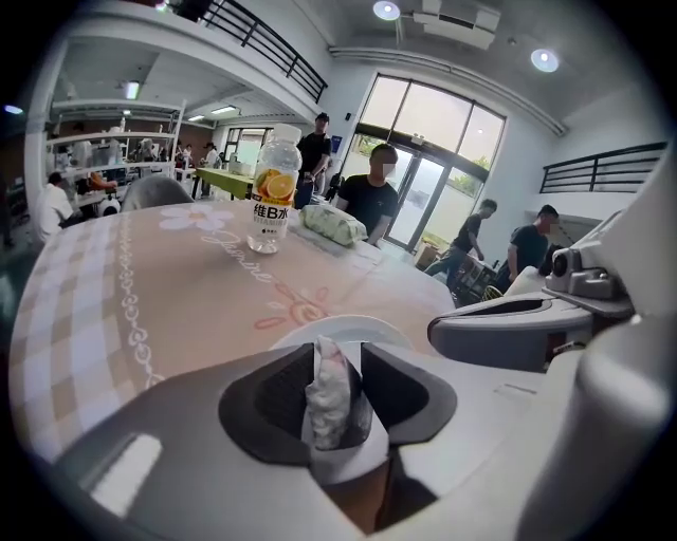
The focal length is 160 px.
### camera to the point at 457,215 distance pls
3.24 m

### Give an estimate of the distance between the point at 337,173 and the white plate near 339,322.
4.12 m

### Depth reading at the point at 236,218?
0.33 m

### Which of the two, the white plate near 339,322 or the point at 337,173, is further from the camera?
The point at 337,173

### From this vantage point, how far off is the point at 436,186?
3.24 m

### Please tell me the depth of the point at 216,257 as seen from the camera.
0.19 m

